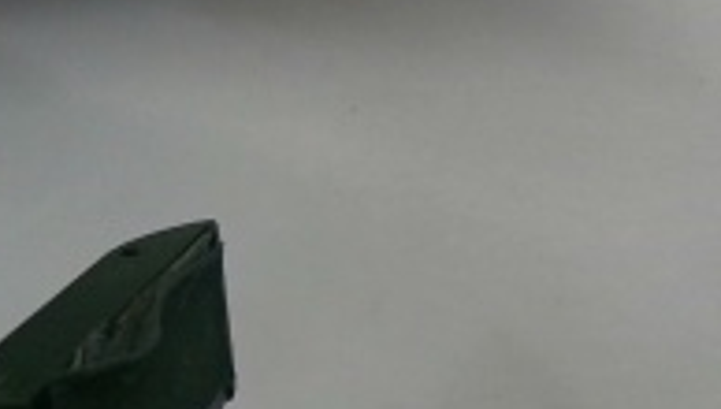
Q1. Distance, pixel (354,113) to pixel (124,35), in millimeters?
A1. 58

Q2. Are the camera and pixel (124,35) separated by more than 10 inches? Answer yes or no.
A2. no

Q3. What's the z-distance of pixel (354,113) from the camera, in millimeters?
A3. 176

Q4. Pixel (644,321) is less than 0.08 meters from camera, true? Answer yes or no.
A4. no

